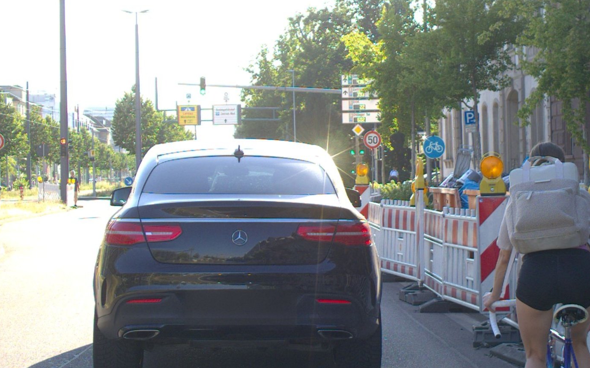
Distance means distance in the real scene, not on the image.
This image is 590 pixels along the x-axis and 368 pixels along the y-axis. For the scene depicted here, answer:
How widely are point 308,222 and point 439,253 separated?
7886 millimetres

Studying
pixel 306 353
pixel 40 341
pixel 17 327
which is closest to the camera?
pixel 306 353

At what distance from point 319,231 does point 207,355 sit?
1190mm

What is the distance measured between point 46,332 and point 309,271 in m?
5.31

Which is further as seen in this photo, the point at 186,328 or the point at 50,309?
the point at 50,309

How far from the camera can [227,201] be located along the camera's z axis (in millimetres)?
9427

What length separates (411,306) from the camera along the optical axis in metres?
16.5

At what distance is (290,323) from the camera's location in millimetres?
9176

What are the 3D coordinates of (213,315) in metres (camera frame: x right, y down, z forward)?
(-0.52, 0.83, 9.33)

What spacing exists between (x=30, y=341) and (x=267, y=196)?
428 cm

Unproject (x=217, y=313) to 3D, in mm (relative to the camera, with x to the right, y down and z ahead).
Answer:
(-487, 814, 9254)

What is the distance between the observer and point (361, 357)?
9.95 metres

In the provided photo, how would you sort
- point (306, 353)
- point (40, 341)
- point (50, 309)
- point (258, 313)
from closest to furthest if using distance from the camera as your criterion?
point (258, 313)
point (306, 353)
point (40, 341)
point (50, 309)

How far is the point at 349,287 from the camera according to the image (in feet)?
30.7

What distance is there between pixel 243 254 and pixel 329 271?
0.56m

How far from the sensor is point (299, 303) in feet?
30.7

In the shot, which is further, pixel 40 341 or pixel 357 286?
pixel 40 341

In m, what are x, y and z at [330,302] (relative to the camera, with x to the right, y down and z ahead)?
(0.22, 0.75, 9.30)

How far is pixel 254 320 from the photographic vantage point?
9.37 metres

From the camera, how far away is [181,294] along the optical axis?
921 cm

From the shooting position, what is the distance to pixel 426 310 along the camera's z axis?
15911 millimetres

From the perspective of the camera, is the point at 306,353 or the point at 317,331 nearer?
the point at 317,331

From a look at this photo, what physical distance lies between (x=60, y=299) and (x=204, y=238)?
8141 mm
